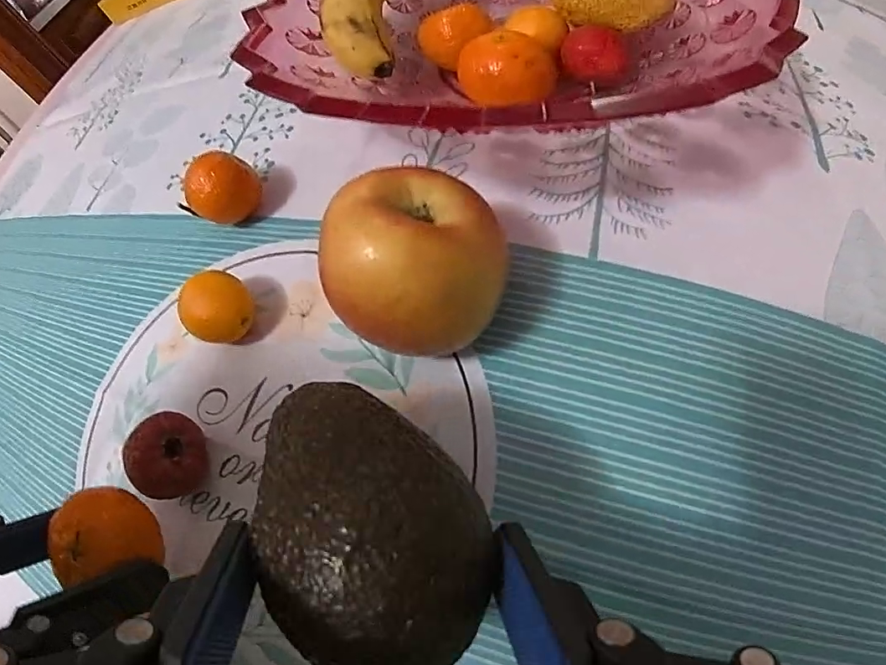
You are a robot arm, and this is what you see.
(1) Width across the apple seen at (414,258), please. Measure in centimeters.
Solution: About 6.0 cm, judging by the image.
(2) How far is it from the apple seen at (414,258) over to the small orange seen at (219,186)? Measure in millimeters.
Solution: 132 mm
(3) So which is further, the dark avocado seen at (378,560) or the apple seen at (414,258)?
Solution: That would be the apple.
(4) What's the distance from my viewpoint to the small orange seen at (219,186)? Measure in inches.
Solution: It's 8.7 in away.
